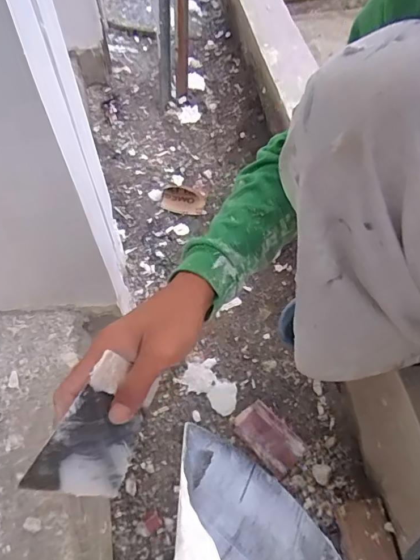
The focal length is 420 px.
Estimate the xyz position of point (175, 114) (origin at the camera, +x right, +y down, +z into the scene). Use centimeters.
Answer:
(-9.5, -44.9, 115.4)

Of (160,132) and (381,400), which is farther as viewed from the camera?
(160,132)

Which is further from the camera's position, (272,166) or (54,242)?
(54,242)

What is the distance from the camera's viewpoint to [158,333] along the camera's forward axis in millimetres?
299

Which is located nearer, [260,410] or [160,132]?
[260,410]

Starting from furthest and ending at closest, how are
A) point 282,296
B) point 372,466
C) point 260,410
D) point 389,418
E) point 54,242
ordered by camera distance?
1. point 282,296
2. point 260,410
3. point 372,466
4. point 389,418
5. point 54,242

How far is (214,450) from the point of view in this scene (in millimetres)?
180

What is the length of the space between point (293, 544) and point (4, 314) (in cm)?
61.2

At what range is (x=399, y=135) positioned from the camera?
0.22 meters

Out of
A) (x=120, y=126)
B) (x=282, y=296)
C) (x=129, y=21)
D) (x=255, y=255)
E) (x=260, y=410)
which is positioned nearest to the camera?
(x=255, y=255)

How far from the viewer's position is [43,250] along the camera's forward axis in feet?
1.83

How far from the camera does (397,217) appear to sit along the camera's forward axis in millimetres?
253

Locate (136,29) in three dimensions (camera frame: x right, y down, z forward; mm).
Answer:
(-224, -756, 1285)

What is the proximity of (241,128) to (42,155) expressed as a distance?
0.72 m

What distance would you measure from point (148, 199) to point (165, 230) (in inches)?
4.06

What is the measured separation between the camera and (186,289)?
34.2 cm

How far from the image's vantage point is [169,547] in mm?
670

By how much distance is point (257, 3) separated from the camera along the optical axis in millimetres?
1143

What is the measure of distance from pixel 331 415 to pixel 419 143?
0.67 meters

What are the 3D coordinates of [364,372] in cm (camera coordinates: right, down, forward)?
(17.3, 10.5, 48.1)

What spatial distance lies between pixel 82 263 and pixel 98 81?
763mm

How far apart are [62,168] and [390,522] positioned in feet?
2.31

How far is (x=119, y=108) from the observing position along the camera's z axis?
1158 millimetres
